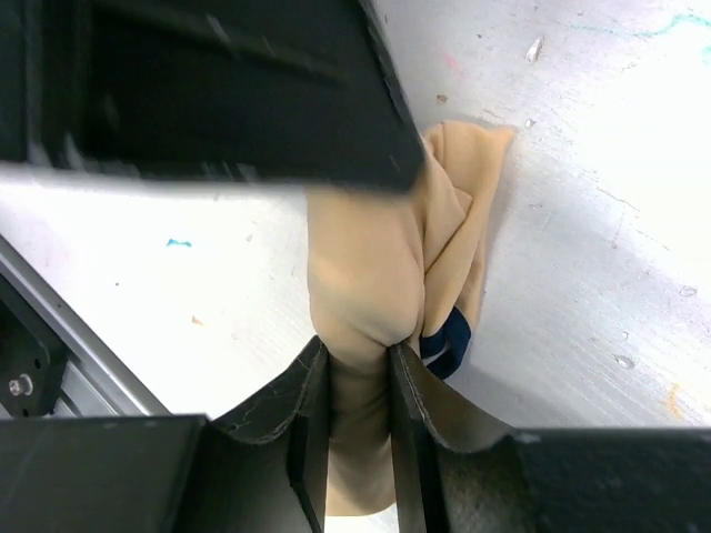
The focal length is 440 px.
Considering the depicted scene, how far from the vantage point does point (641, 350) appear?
121 mm

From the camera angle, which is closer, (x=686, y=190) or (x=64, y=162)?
(x=64, y=162)

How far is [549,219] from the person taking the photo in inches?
5.01

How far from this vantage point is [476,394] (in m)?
0.14

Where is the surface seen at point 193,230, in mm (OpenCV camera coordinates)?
(-76, -19, 193)

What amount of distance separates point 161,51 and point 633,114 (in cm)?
11.3

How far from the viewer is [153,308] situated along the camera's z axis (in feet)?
0.70

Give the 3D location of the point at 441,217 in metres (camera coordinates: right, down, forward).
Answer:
(0.022, -0.016, 0.124)

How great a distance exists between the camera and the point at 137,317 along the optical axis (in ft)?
0.72

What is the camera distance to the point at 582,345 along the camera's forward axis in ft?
0.42

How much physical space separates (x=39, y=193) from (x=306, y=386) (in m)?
0.24

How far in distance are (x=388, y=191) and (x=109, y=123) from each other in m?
0.07

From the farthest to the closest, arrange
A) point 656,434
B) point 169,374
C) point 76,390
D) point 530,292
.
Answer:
point 76,390, point 169,374, point 530,292, point 656,434

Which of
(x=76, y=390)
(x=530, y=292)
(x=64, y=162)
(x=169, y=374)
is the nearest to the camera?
(x=64, y=162)

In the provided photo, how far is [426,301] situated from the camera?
131 millimetres

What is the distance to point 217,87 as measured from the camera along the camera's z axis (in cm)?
7.9

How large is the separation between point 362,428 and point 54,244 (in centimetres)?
21.9

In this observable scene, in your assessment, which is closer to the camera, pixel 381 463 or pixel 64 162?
pixel 64 162

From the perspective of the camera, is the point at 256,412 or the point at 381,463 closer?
the point at 256,412

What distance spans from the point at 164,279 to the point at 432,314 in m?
0.14

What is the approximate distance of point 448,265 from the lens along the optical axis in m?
0.13

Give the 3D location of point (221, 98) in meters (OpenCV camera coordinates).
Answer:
(-0.026, -0.032, 0.080)
